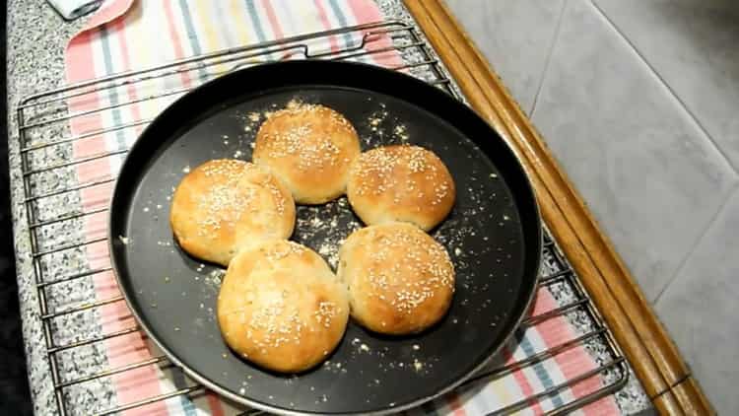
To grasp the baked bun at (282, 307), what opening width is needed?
3.5 inches
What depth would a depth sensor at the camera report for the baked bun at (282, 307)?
30.1 inches
